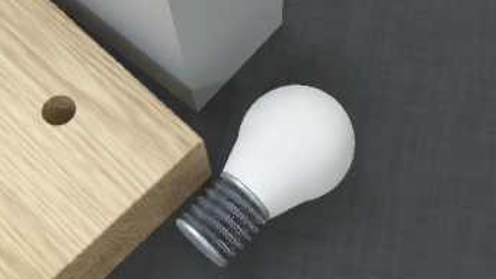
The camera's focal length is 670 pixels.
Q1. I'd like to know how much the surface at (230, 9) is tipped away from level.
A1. roughly 90 deg

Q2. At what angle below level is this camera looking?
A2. roughly 68 deg

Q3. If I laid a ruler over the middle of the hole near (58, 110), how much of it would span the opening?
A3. roughly 1.3 cm

